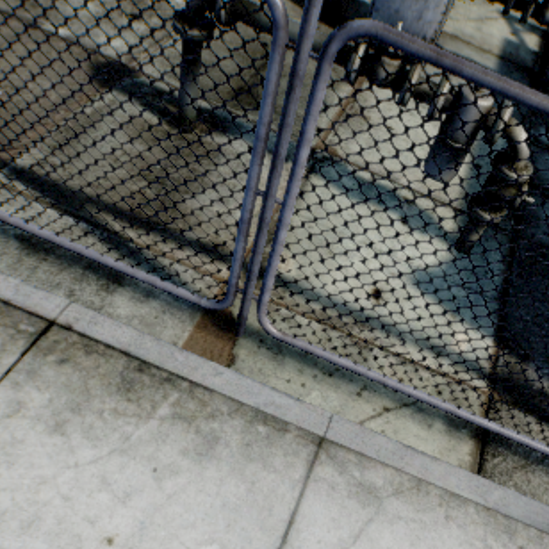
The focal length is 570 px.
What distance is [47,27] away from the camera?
242 inches

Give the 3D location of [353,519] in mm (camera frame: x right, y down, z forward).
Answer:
(471, 1445, 3145)

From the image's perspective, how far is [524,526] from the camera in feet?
10.8

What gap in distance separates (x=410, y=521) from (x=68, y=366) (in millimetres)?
2274

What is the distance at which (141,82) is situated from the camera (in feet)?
19.2

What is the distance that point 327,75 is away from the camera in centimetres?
259

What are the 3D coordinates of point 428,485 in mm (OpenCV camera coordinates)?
(983, 1343, 3381)

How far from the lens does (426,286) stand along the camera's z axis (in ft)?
15.3

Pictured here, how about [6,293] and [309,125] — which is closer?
[309,125]

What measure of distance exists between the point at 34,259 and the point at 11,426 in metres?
1.28

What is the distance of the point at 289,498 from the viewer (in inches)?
125

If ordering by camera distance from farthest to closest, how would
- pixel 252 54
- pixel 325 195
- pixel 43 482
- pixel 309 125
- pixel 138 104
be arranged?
pixel 252 54, pixel 138 104, pixel 325 195, pixel 43 482, pixel 309 125

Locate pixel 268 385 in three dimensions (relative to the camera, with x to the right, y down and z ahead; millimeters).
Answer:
(-27, 749, 3700)

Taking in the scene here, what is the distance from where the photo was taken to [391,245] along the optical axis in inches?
195

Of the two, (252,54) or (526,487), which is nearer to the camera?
(526,487)

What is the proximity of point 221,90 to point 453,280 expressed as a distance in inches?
119

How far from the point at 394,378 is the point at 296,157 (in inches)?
71.8

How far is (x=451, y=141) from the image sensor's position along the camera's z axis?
14.5 ft

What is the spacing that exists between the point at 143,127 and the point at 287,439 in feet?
10.5

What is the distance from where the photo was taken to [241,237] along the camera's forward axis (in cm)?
335

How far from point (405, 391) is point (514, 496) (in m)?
0.99

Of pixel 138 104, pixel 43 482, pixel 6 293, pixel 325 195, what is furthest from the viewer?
pixel 138 104

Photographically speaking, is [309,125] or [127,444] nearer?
[309,125]
